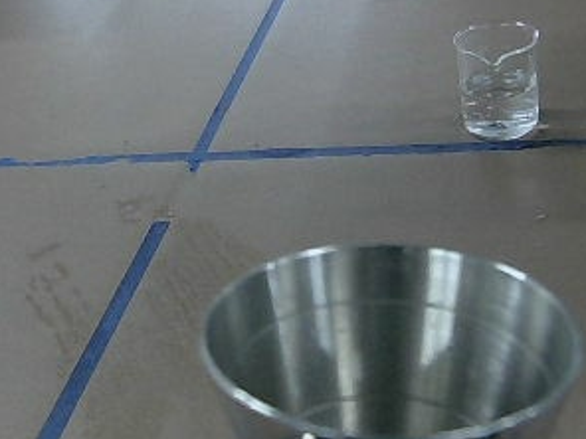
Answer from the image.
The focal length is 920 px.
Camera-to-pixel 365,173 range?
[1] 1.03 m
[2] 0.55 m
2
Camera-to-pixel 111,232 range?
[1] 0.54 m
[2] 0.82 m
1
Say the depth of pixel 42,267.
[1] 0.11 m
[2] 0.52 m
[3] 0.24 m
2
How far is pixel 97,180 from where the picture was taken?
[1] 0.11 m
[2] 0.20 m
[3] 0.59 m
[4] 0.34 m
3
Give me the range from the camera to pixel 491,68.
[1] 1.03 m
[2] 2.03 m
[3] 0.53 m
3
